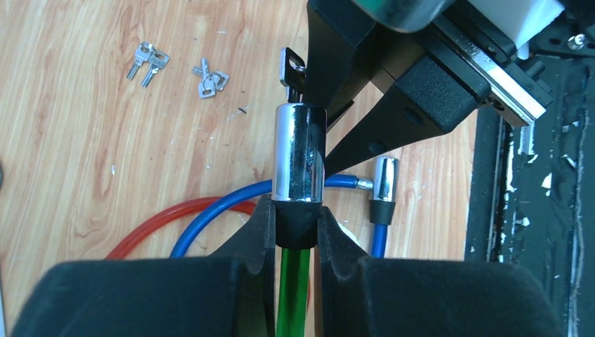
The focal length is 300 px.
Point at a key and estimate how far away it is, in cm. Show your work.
Pixel: (143, 52)
Opposite edges: (127, 78), (149, 43)
Size in the image = √((149 - 127)² + (78 - 43)²) = 41 px
Physical size ≈ 4.3 cm
Distance = focal length × physical size / size in the image = 300 × 4.3 / 41 = 31.5 cm
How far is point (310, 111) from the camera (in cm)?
12.5
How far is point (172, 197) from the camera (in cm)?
29.8
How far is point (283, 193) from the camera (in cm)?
12.1
